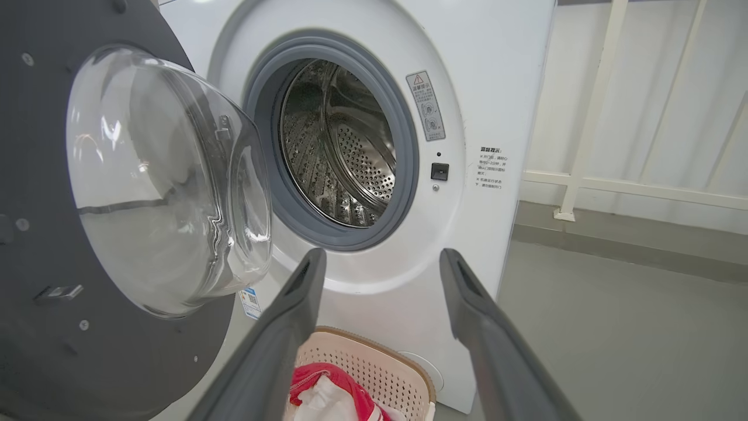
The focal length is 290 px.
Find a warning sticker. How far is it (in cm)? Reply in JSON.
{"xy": [419, 82], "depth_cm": 34.6}
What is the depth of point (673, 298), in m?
0.76
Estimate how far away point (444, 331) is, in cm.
45.2
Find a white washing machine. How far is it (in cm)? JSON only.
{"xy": [458, 48], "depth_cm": 29.8}
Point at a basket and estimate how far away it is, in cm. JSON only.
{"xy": [388, 375], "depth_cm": 51.0}
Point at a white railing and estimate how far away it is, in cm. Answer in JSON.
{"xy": [572, 180], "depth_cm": 100.4}
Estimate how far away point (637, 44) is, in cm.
84.6
